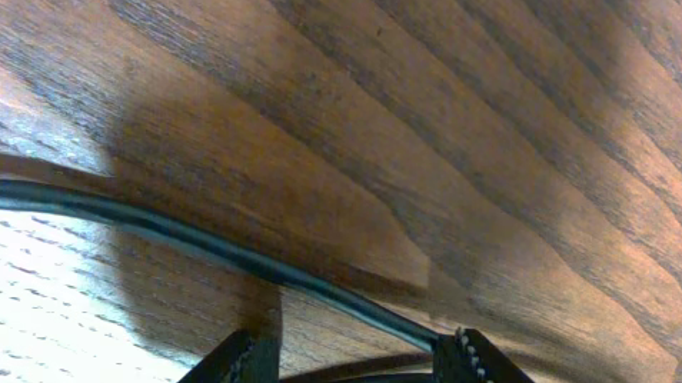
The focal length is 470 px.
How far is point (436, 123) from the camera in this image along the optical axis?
0.304 feet

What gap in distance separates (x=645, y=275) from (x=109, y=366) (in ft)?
0.426

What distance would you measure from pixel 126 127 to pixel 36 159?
0.049 feet

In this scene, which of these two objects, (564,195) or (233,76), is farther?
(564,195)

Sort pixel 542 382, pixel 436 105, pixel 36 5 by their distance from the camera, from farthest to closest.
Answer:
1. pixel 542 382
2. pixel 436 105
3. pixel 36 5

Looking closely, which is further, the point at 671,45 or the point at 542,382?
the point at 542,382

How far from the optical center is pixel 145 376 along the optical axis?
9.3 cm

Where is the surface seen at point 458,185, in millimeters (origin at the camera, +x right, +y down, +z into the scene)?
(25, -1, 98)

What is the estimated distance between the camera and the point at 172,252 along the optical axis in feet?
0.286

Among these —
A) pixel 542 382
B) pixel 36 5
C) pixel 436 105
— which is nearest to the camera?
pixel 36 5

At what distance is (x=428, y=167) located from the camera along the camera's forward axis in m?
0.095

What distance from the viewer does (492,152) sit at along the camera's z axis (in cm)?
9.8

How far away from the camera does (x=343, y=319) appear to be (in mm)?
101

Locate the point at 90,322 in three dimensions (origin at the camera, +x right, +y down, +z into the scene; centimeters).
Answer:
(-4.7, 2.4, 8.8)

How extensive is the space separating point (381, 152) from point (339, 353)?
4.6cm

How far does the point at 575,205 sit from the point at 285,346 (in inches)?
2.91

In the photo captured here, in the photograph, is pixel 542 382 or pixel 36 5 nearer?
pixel 36 5

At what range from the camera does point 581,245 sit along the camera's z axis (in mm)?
111

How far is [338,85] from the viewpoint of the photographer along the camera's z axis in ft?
0.281

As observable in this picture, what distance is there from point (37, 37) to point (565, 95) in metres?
0.099

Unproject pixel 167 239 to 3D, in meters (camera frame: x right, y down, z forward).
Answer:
(-0.031, 0.009, 0.085)

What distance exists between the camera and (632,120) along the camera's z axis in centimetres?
10.4

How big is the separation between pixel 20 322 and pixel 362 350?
67mm
